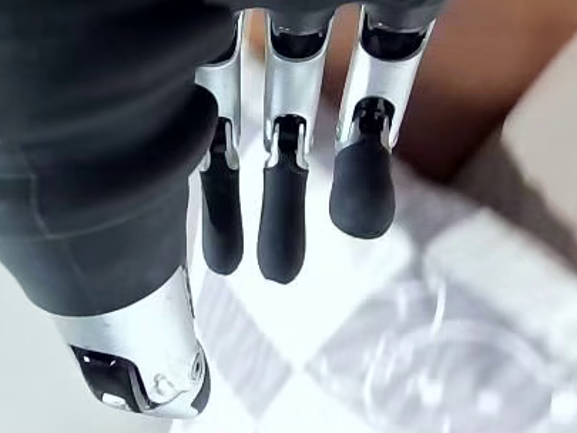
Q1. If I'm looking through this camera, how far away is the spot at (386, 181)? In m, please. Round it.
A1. 0.13 metres, roughly.

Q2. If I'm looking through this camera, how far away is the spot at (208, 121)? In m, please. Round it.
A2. 0.07 metres, roughly.

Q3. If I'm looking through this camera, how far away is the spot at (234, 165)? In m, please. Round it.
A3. 0.15 metres, roughly.

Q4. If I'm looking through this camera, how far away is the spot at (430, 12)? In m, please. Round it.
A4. 0.10 metres, roughly.

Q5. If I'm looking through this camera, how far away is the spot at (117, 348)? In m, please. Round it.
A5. 0.07 metres, roughly.

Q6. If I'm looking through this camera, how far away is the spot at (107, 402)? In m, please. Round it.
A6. 0.08 metres, roughly.

